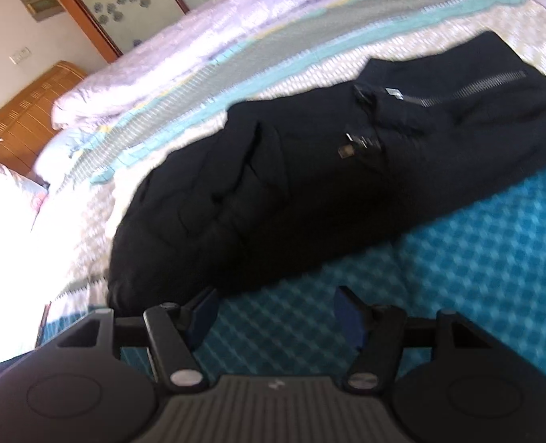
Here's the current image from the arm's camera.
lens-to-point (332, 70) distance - 398 mm.
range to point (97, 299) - 311 mm.
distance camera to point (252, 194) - 234 mm.
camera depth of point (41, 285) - 446 mm.
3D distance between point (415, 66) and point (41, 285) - 683 mm.
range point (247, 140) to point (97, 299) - 258 mm.
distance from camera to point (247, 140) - 271 mm.
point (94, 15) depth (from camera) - 1620 mm.
